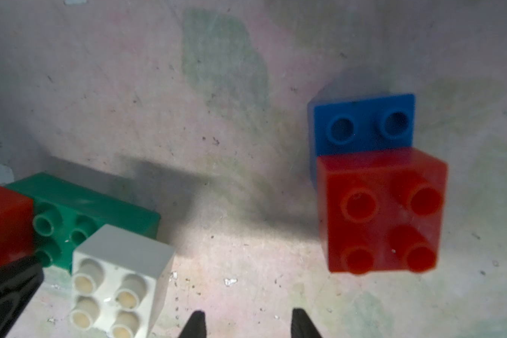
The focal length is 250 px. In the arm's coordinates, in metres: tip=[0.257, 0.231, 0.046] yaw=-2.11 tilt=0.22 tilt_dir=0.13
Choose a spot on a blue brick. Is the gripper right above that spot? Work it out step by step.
Blue brick: pixel (362, 125)
Going straight down, the gripper lands at: (251, 260)
Gap right in the image ≈ 0.037 m
Gap up in the image ≈ 0.066 m
Image right, in the arm's axes = (cos(yaw), sin(yaw)) = (cos(-2.11), sin(-2.11)) = (-0.513, -0.858)
Image up, in the arm's axes = (-sin(yaw), cos(yaw)) = (0.858, -0.513)
Move = gap right × image right + gap up × image up = 0.037 × (-0.513, -0.858) + 0.066 × (0.858, -0.513) = (0.038, -0.066) m
New position = tip + move = (0.257, 0.231) + (0.038, -0.066) = (0.295, 0.165) m
Length of the move = √(0.038² + (-0.066)²) = 0.076 m
Lined up (within 0.02 m)? 0.076 ≥ 0.02, so no
